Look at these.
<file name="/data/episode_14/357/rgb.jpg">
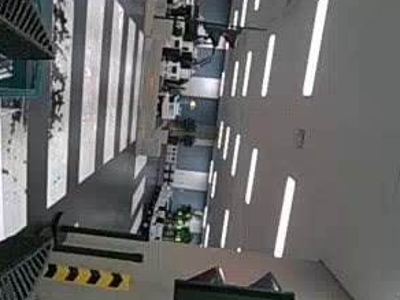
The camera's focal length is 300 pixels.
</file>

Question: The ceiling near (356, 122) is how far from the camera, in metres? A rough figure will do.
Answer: 2.9

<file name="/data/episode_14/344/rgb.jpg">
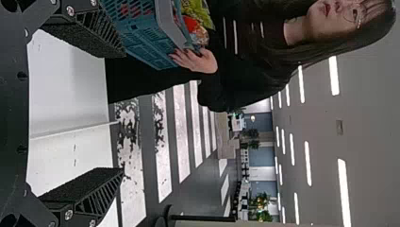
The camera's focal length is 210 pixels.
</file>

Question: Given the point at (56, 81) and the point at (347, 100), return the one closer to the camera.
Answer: point at (56, 81)

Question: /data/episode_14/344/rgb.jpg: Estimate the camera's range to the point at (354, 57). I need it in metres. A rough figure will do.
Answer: 3.0

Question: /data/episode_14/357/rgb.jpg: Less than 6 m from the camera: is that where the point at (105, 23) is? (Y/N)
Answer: Y

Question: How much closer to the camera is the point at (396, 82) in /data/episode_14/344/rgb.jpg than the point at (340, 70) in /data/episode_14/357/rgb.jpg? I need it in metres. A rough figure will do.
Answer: 1.2

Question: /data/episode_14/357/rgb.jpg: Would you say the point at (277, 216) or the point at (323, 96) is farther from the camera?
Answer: point at (277, 216)

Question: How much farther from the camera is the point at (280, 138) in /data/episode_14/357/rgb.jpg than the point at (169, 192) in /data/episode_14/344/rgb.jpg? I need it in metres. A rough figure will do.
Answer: 2.3

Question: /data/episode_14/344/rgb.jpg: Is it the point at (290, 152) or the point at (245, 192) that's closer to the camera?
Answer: point at (290, 152)

